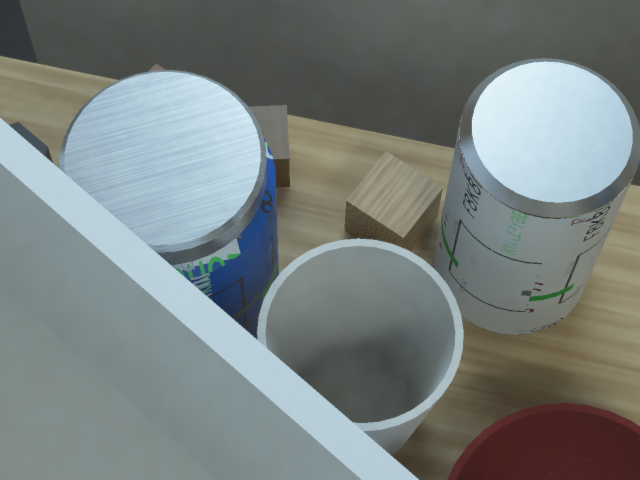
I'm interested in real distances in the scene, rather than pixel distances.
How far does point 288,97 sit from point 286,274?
769 mm

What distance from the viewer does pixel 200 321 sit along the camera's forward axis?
0.453 m

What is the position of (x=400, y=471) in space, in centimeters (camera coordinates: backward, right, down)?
(-43.4, 2.3, 6.7)

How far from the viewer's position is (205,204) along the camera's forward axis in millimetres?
522

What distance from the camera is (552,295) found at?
1.952ft

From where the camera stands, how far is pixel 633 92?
1.181 meters

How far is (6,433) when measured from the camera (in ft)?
2.003

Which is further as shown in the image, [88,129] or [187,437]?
[187,437]

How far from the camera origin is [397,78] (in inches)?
48.86

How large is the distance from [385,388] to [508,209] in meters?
0.121

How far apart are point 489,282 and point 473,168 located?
7.1 centimetres

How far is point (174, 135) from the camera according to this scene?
533 millimetres

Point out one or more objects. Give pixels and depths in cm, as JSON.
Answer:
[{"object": "cube", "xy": [393, 204], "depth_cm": 62.7}, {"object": "cup", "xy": [366, 333], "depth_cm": 61.3}]

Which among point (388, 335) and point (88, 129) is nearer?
point (88, 129)

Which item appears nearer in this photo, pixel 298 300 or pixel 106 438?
pixel 298 300

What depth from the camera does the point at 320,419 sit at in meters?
0.440

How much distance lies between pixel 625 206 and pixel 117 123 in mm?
245

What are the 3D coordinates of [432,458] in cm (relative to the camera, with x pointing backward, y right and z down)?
(-61.1, 4.6, 9.0)
